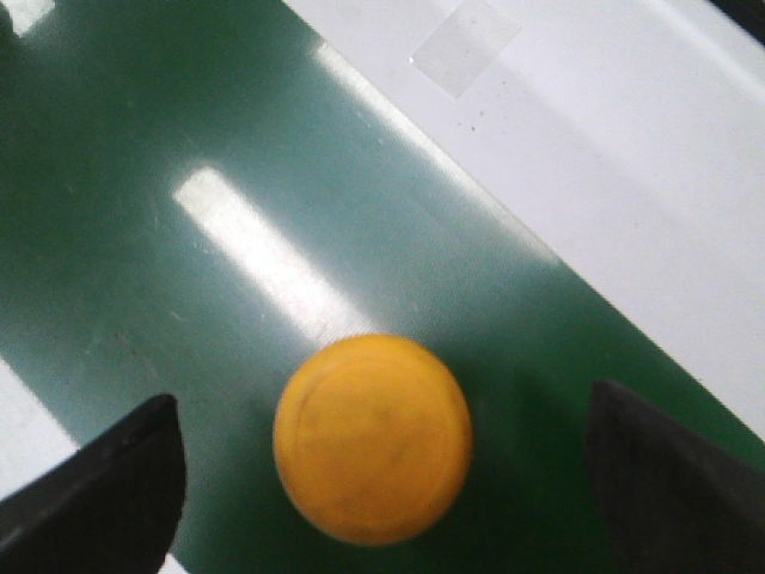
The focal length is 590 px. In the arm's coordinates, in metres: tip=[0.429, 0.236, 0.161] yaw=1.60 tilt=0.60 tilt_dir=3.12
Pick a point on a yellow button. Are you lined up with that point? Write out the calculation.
Yellow button: at (373, 435)
Spot straight below the gripper: (392, 433)
Offset right in the image ≈ -0.004 m
Offset up in the image ≈ 0.000 m
Image right, in the arm's axes = (cos(yaw), sin(yaw)) = (cos(1.60), sin(1.60)) = (-0.029, 1.000)
Image up, in the arm's axes = (-sin(yaw), cos(yaw)) = (-1.000, -0.029)
Move = offset right × image right + offset up × image up = -0.004 × (-0.029, 1.000) + 0.000 × (-1.000, -0.029) = (0.000, -0.004) m
Target = tip + move = (0.429, 0.236) + (0.000, -0.004) = (0.429, 0.232) m
Distance to move = √(0.000² + (-0.004)²) = 0.004 m
Lined up (within 0.02 m)? 0.004 < 0.02, so yes
